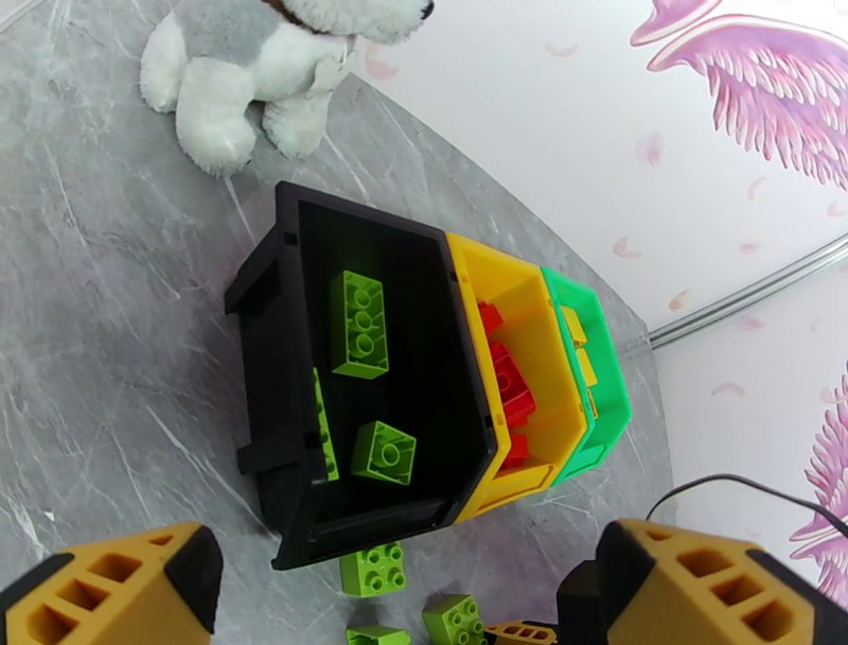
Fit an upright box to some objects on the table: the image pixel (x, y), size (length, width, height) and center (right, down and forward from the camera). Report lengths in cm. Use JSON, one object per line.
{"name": "black plastic bin", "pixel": [304, 418], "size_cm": [17.4, 11.7, 7.9], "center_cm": [-3.9, 3.4, 23.5]}

